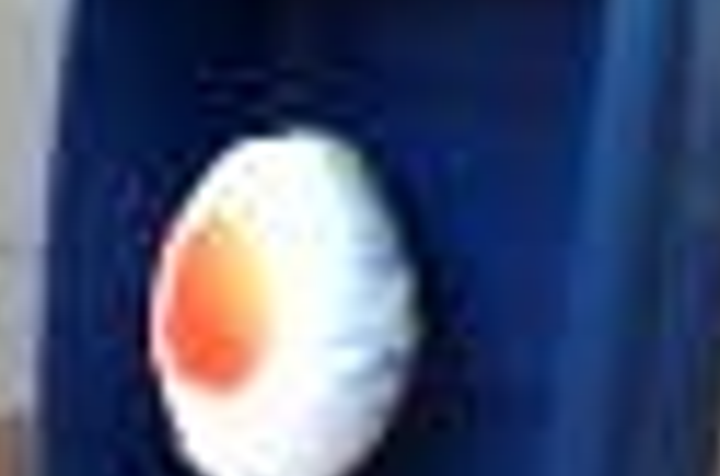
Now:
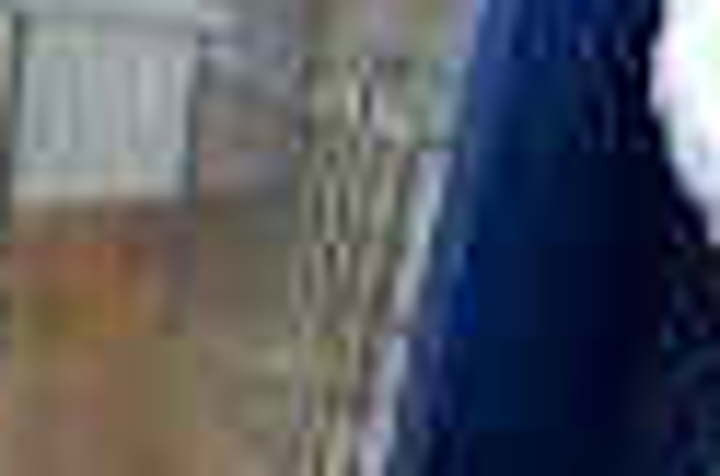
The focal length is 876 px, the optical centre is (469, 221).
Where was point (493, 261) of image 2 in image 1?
[79, 459]
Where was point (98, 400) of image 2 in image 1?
out of view
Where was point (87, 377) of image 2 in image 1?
out of view
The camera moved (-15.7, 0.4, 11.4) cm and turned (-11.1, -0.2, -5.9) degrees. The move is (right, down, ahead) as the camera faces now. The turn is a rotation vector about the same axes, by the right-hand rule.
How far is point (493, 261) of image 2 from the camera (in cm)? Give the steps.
Match in image 1: (79, 459)
Lens distortion: too large to triangulate
Depth by eye ≈ 20.6 cm
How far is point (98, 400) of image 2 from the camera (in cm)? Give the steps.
Match in image 1: out of view, so can't triangulate
Depth by eye ≈ 230.9 cm
